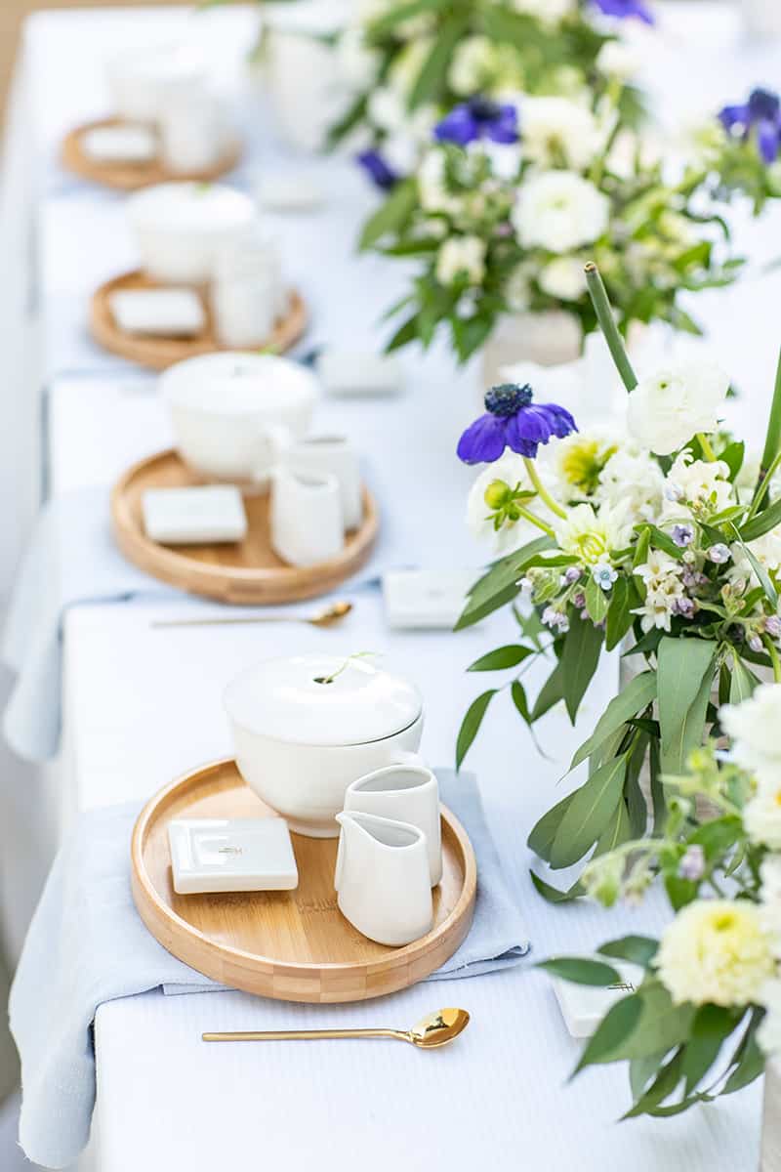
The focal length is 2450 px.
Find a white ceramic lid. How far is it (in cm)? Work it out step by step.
Location: (322, 702)
Opposite edges: (224, 697), (421, 704)
Size in the image = √((421 − 224)² + (704 − 697)²) = 197 px
Real size ≈ 14.2 cm
Depth = focal length × real size ÷ size in the image = 2450 × 14.2 ÷ 197 = 176.6 cm
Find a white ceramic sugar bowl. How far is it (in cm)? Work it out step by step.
Location: (317, 732)
Opposite edges: (238, 763), (418, 692)
Size in the image = √((418 − 238)² + (763 − 692)²) = 193 px
Real size ≈ 13.9 cm
Depth = focal length × real size ÷ size in the image = 2450 × 13.9 ÷ 193 = 176.5 cm
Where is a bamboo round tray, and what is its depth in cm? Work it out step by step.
Location: (286, 918)
Opposite edges: (131, 863), (452, 953)
Size in the image = √((452 − 131)² + (953 − 863)²) = 333 px
Real size ≈ 23.4 cm
Depth = focal length × real size ÷ size in the image = 2450 × 23.4 ÷ 333 = 172.2 cm
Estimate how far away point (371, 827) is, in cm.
170.6
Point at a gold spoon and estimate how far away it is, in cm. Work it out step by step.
Location: (417, 1035)
Opposite edges: (204, 1039), (469, 1024)
Size in the image = √((469 − 204)² + (1039 − 1024)²) = 265 px
Real size ≈ 18.2 cm
Depth = focal length × real size ÷ size in the image = 2450 × 18.2 ÷ 265 = 168.3 cm
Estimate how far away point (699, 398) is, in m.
1.685
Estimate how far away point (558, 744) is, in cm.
201.9
